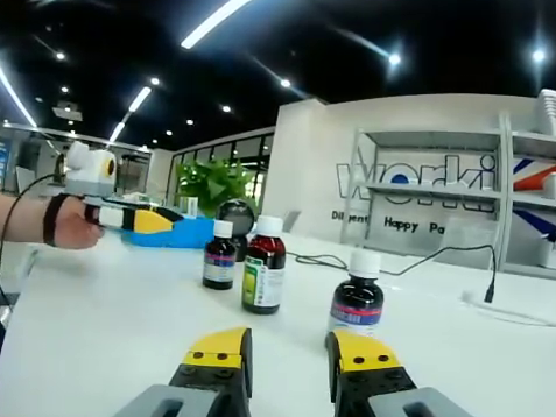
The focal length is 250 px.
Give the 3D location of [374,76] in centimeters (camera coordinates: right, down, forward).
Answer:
(117.1, -167.1, 259.4)

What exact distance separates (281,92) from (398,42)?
6.662ft

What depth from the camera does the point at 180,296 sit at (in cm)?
29.4

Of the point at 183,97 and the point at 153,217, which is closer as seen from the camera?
the point at 153,217

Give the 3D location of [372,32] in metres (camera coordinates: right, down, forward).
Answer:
(0.903, -1.801, 1.886)

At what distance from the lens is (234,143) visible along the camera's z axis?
17.724 ft

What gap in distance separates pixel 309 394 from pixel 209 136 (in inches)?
245.41

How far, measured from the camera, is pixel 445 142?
2.015 m

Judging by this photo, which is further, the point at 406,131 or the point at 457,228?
the point at 406,131

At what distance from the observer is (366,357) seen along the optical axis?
0.076 metres

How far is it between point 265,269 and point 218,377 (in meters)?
0.206

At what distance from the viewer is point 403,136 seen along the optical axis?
2222 mm

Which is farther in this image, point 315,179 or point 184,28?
point 315,179

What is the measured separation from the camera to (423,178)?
2.337 meters

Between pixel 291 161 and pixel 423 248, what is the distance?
6.940ft

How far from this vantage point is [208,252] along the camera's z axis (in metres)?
0.344

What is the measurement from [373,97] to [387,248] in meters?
2.005

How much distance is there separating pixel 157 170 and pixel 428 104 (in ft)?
21.265

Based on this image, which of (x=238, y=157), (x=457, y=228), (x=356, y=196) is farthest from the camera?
(x=238, y=157)

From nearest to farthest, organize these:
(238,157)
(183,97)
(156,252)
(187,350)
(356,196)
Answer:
(187,350), (156,252), (356,196), (183,97), (238,157)

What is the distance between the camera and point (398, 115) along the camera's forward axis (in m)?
2.596

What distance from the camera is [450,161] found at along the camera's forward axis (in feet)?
6.979

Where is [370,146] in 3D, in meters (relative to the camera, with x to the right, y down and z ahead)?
(1.106, -0.766, 2.784)
